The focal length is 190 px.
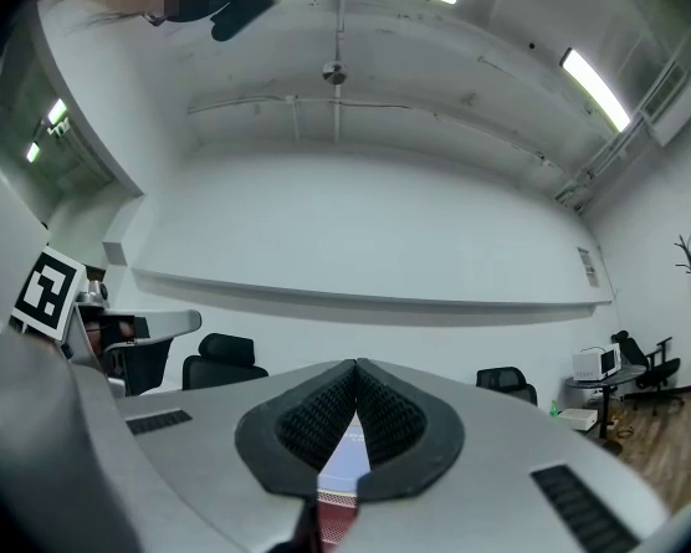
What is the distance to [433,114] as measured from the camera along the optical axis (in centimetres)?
128.9

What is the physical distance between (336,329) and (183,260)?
1.270 m

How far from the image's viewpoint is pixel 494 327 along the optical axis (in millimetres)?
1250

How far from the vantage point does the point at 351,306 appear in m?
1.279

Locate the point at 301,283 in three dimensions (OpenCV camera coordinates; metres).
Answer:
(-0.279, 0.048, 1.172)

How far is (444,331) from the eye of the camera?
1235mm

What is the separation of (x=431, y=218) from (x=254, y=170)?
5.512 feet

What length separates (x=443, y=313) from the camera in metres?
1.284

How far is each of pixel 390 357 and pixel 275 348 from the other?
0.749m

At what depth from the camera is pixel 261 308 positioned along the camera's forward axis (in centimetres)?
123.2

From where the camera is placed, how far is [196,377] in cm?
89.9

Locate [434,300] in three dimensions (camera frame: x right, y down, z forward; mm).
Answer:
(591, 162, 1171)

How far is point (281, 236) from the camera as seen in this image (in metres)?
1.293

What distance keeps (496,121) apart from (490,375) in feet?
8.540

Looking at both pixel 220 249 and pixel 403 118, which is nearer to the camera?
pixel 220 249

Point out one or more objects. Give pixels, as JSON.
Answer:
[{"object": "notebook", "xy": [344, 445]}]

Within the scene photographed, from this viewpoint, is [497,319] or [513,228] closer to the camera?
[497,319]

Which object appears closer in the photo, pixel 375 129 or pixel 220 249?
pixel 220 249
